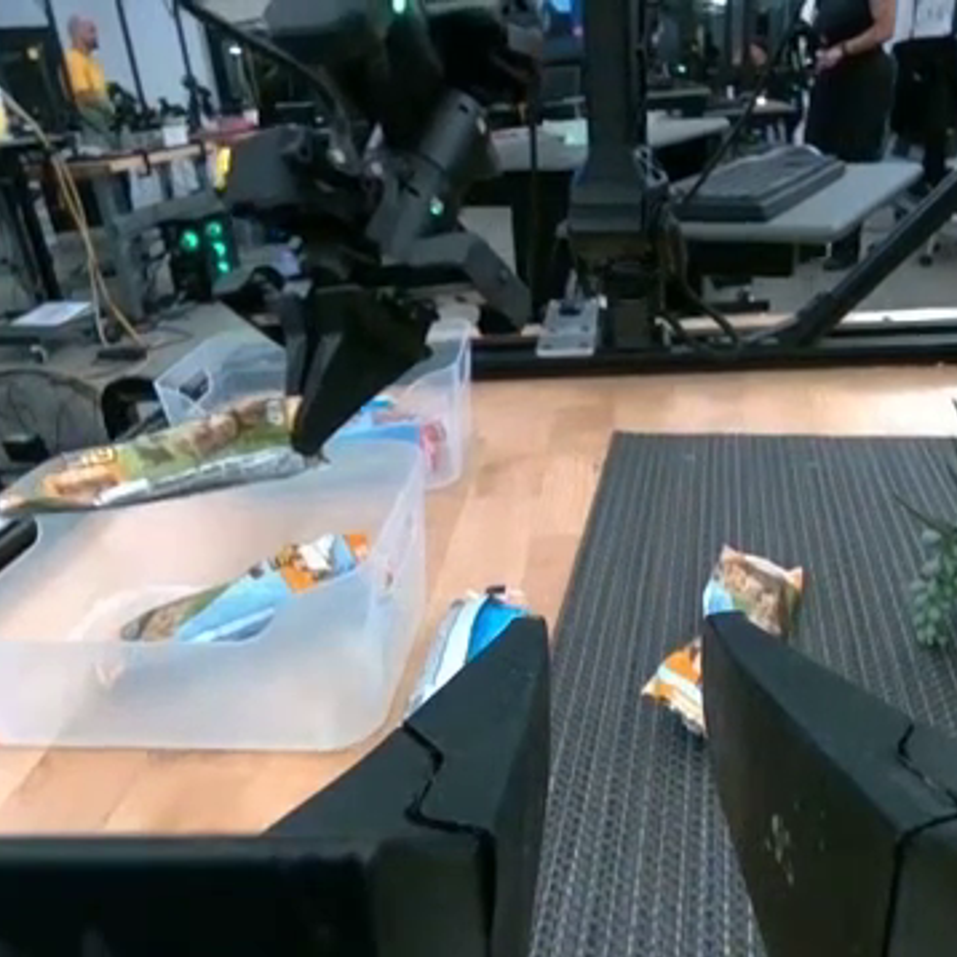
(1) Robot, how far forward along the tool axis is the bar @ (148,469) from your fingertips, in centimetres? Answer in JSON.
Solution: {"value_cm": 24.3}
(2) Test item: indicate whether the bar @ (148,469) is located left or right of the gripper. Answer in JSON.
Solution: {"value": "left"}
